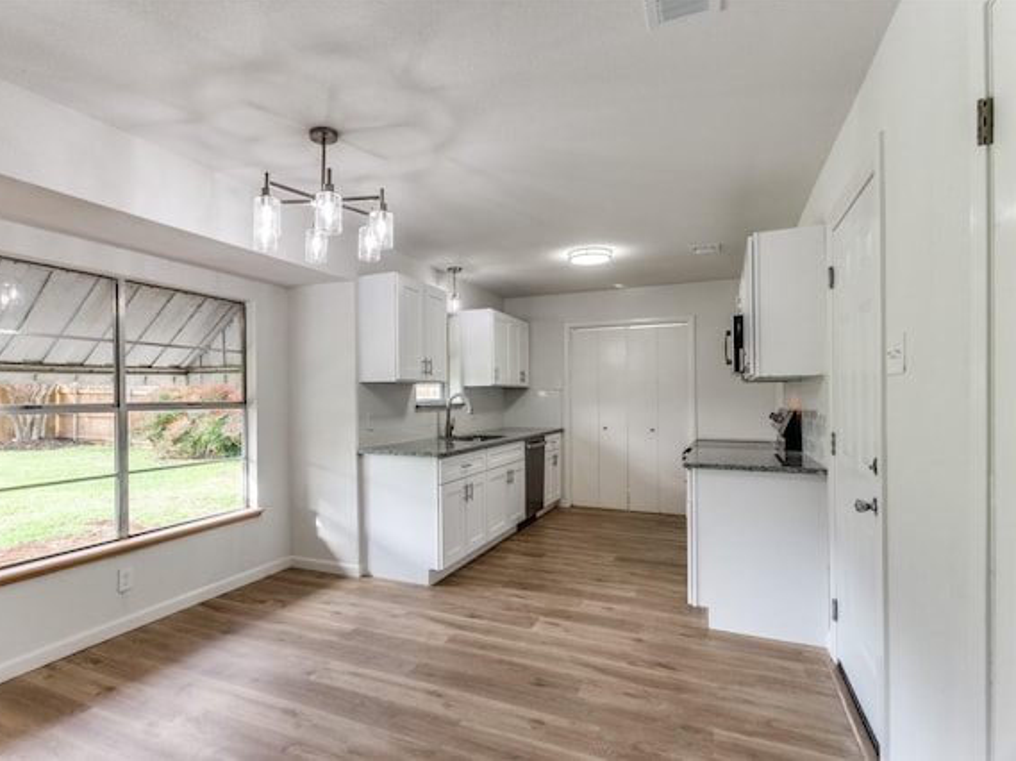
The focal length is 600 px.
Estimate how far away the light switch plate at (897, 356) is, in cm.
184.3
